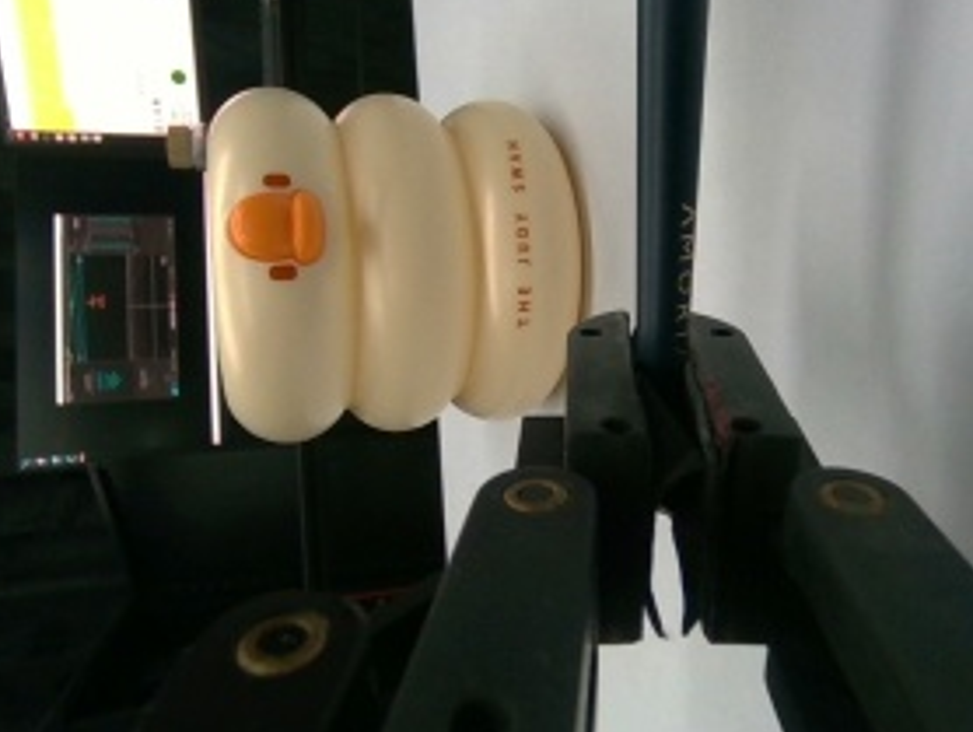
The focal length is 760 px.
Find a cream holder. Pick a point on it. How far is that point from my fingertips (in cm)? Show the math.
Where the fingertips would meet: pixel (639, 391), depth ~ 11.4 cm
Cream holder: pixel (397, 243), depth ~ 19.3 cm
Ahead = object depth - fingertip depth = 19.3 - 11.4 = 7.9 cm
Right of the fingertips ~ -5.5 cm
Down from the fingertips ~ -3.2 cm
Distance = sqrt(ahead**2 + right**2 + down**2) = sqrt(7.9**2 + (-5.5)**2 + (-3.2)**2) = 10.1 cm
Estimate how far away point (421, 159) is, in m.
0.202
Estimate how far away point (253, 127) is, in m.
0.193
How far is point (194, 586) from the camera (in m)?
1.511
